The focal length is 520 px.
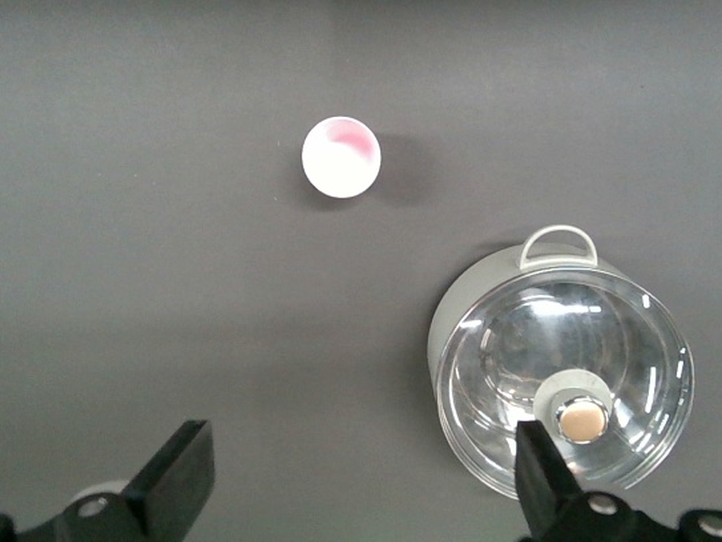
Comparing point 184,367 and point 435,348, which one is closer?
point 435,348

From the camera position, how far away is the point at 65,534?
4.36 inches

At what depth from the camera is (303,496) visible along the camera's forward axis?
67.0cm

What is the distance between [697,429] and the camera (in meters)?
0.611

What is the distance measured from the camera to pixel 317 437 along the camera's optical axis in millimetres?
651

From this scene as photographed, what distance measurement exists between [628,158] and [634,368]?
0.749 ft

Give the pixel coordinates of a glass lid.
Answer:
(565,383)

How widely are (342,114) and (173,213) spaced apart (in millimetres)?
226

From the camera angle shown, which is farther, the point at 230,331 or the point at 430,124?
the point at 230,331

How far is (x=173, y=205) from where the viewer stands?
23.73 inches

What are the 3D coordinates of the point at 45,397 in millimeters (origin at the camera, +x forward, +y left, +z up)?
(666, 395, -159)

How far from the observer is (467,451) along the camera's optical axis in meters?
0.501

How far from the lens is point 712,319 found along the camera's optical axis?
580 millimetres

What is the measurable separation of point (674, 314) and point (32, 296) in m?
0.767

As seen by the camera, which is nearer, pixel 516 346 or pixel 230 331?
pixel 516 346

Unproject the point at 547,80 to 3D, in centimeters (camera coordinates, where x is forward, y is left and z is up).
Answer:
(54.0, -20.1, 20.7)

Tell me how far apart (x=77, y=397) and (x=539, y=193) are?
2.015 ft

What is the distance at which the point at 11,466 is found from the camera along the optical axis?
68.9 cm
